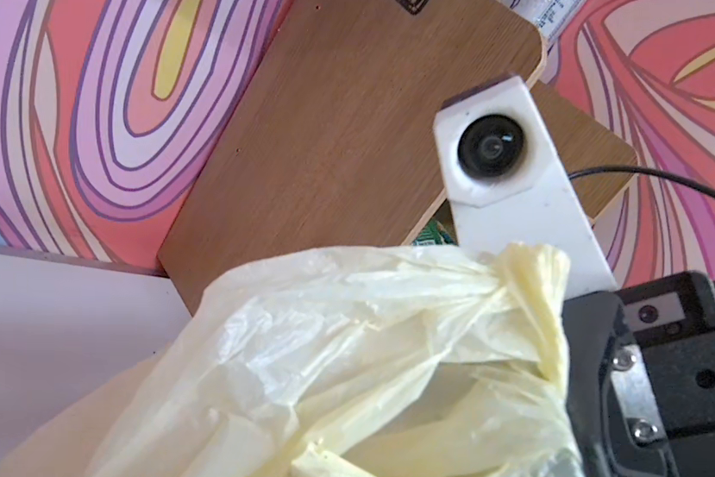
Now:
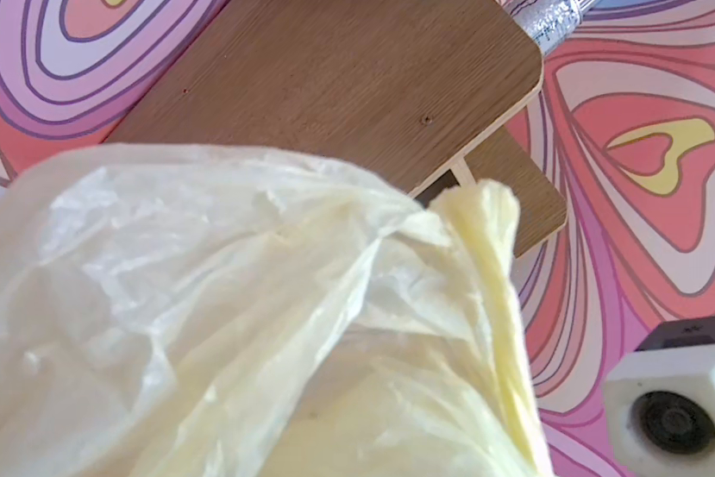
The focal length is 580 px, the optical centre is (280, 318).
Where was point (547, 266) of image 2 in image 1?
[632, 215]
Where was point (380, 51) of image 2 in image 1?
[394, 69]
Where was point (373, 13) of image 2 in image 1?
[382, 37]
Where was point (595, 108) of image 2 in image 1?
[653, 45]
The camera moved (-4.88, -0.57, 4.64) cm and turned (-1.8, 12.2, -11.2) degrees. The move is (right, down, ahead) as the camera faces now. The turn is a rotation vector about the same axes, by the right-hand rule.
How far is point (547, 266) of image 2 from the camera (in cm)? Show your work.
Match in image 1: (632, 215)
Lens distortion: small
With the camera's turn undone = (632, 215) rotated by (1.8, -12.2, 11.2) degrees = (495, 260)
Parallax in x = 495 - 547 = -52 px
Pixels from centre = 495 - 280 = 215 px
Depth = (focal length · move right - pixels from centre · move ahead) / parallax = (580 · (-4.88) - 215 · 4.64) / (-52) = (-2830.4 - 997.6) / (-52) = -3828 / (-52) = 73.6 cm
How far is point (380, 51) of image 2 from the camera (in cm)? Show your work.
Match in image 1: (394, 69)
Lens distortion: small, but non-square pixels can throw off triangulation
Estimated depth ≈ 45.9 cm
